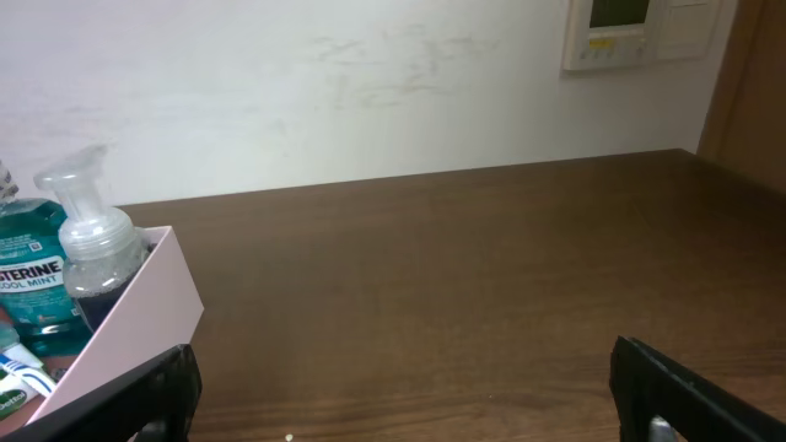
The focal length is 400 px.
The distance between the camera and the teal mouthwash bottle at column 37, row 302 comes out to 0.304 metres.
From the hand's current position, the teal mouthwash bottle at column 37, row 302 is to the left.
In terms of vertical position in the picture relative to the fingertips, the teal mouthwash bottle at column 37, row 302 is further up.
